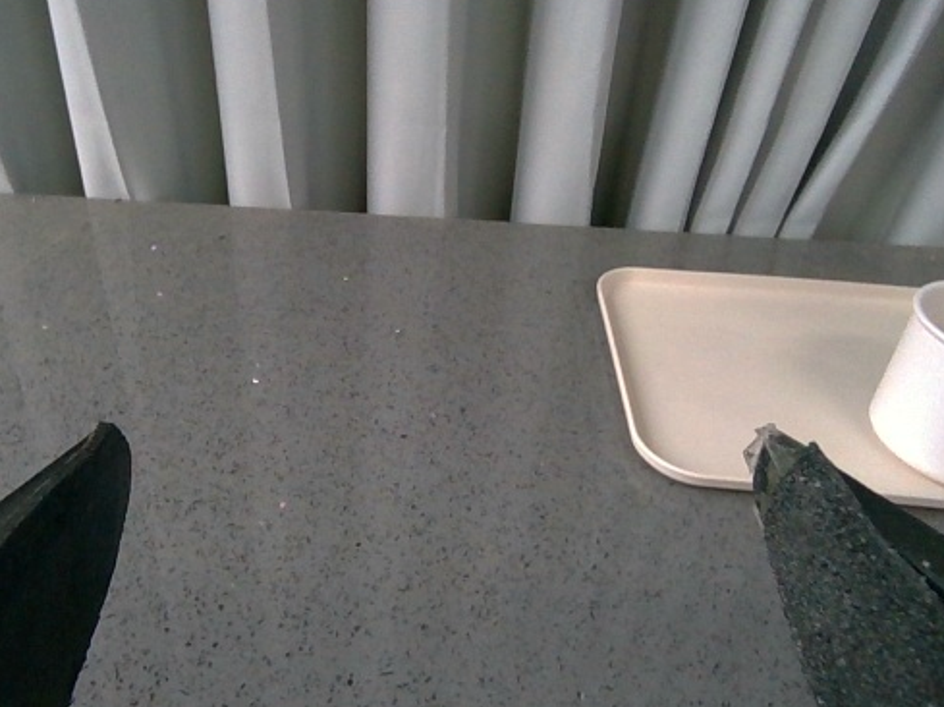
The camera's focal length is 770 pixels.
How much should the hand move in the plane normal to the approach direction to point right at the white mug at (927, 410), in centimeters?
Right by 28.3 cm, then down by 18.1 cm.

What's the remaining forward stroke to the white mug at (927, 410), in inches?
Approximately 9.2 in.

